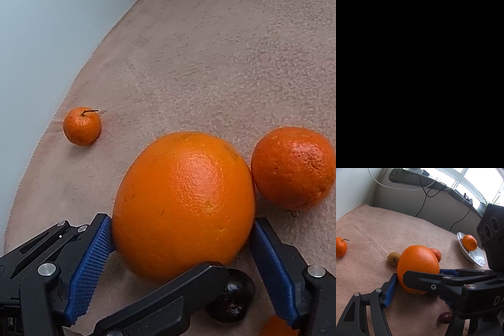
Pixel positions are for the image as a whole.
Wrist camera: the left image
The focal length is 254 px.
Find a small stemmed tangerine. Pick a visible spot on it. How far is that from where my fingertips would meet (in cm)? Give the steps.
Where the fingertips would meet: at (180, 225), depth: about 12.9 cm
Small stemmed tangerine: at (82, 126), depth: about 21.8 cm
Forward = object depth - fingertip depth = 21.8 - 12.9 = 8.9 cm
Right of the fingertips: about -8.8 cm
Down from the fingertips: about -6.3 cm
Total distance = sqrt(forward^2 + right^2 + down^2) = sqrt(8.9^2 + (-8.8)^2 + (-6.3)^2) = 14.0 cm
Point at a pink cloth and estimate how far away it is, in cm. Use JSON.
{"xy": [320, 60], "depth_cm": 13.2}
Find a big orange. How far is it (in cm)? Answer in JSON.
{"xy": [182, 202], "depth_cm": 9.0}
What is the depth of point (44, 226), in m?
0.23
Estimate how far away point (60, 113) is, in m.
0.28
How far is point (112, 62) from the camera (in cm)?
26.8
